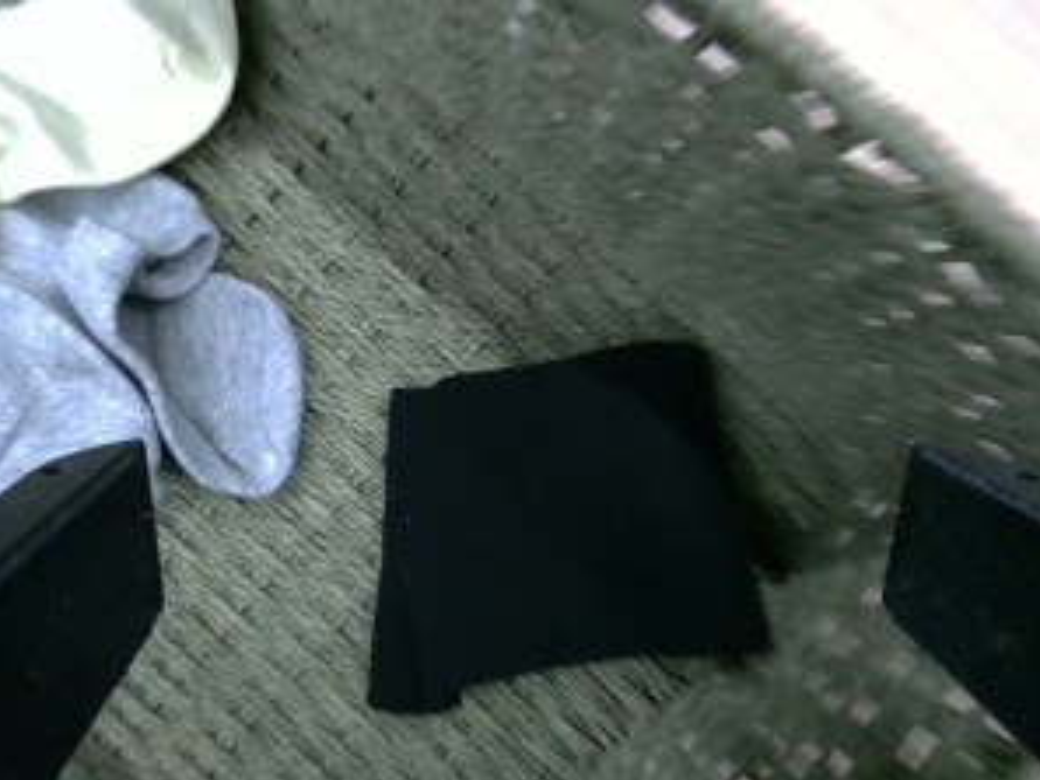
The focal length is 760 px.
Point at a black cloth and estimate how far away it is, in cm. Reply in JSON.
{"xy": [569, 550], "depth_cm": 19.8}
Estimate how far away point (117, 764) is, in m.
0.223
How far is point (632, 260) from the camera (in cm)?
21.6
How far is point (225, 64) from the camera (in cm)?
21.5
